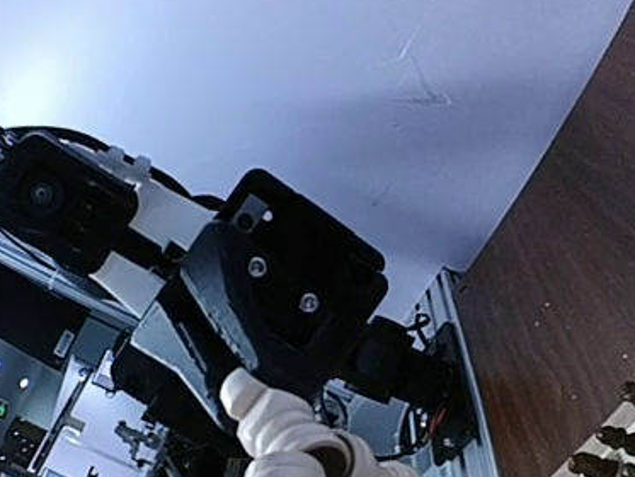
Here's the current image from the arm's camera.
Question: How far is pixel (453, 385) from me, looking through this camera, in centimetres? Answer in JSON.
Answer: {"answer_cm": 64}

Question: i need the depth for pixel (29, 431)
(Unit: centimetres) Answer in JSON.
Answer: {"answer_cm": 406}

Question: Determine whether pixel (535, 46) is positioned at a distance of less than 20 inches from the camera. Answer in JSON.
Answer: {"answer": false}

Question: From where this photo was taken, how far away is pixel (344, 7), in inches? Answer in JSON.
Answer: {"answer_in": 26}

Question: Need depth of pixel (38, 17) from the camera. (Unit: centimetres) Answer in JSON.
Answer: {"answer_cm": 67}

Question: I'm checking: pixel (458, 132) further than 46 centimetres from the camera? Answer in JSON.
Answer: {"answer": true}

